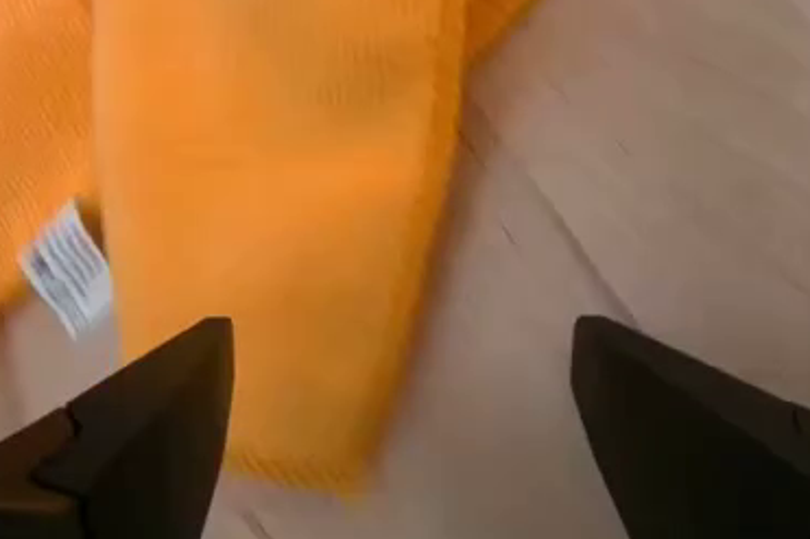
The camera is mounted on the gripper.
Operator: Which side, right or left, should the arm veer to deliberately nudge the small white tag located at (x=64, y=260)?
Robot: Left.
Operator: For a person standing where the camera is and facing the same way, which hand, left or right, is nearer to the small white tag located at (x=64, y=260)?
Robot: Left.
